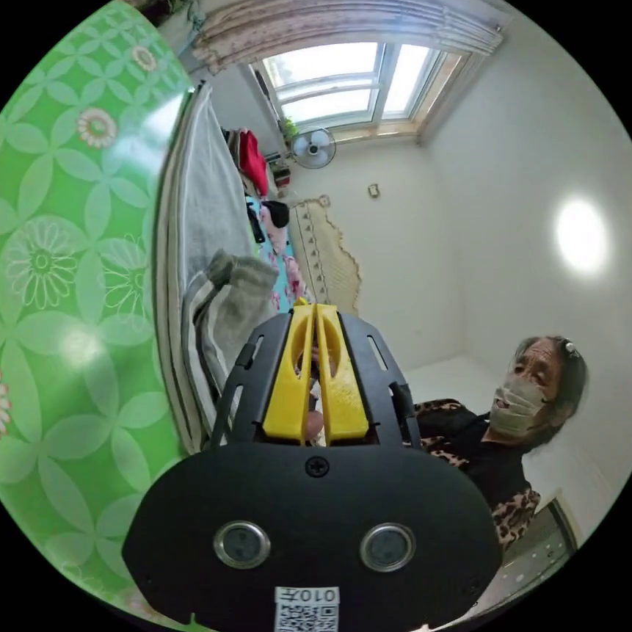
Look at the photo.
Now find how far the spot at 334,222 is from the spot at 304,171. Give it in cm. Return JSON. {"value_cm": 105.9}
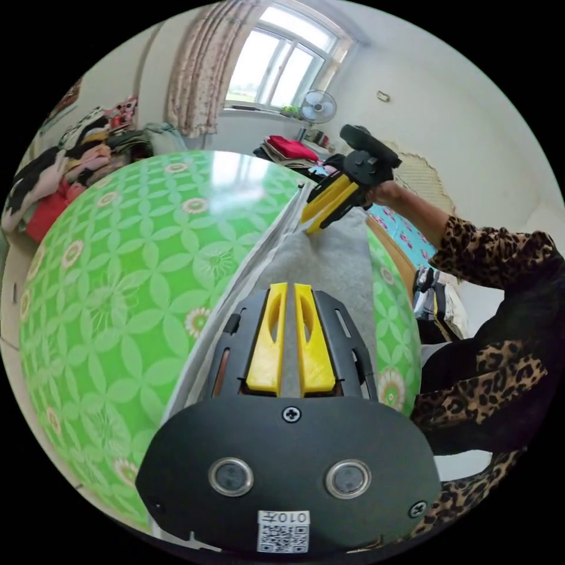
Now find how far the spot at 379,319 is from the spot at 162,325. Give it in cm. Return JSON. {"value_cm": 51.9}
